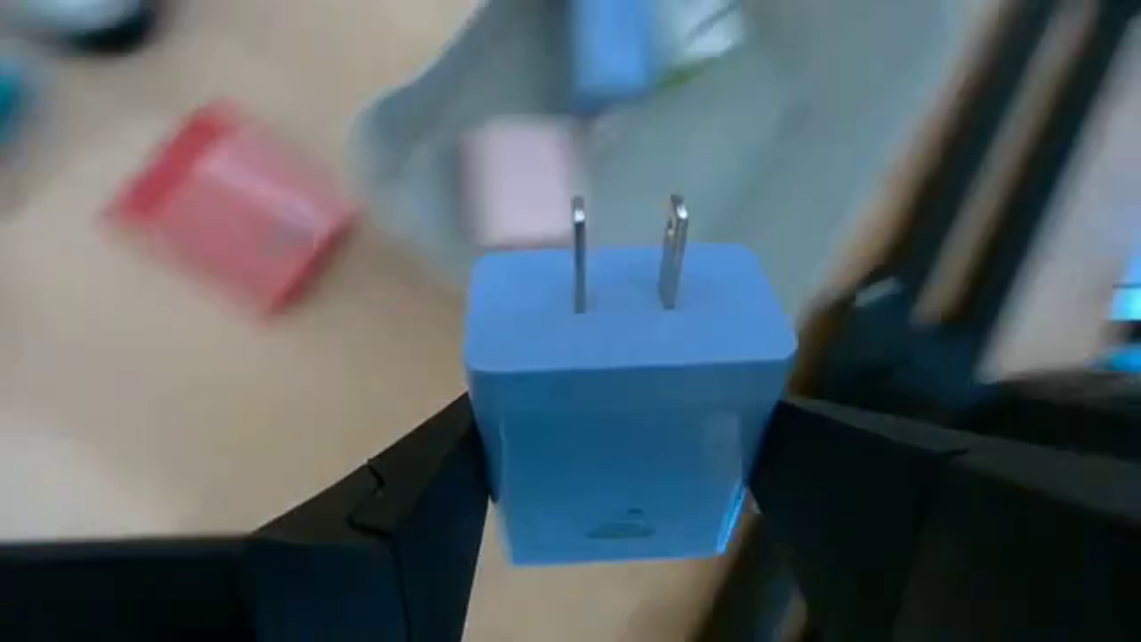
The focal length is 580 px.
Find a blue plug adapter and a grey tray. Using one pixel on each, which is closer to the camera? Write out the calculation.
Blue plug adapter: at (624, 402), depth ≈ 8.0 cm
Grey tray: at (430, 107), depth ≈ 22.7 cm
Depths: 8.0 < 22.7
Closer: blue plug adapter
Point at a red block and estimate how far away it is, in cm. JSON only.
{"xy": [234, 205], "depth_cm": 18.4}
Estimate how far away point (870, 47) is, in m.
0.238
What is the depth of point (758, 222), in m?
0.266
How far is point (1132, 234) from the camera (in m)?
0.352
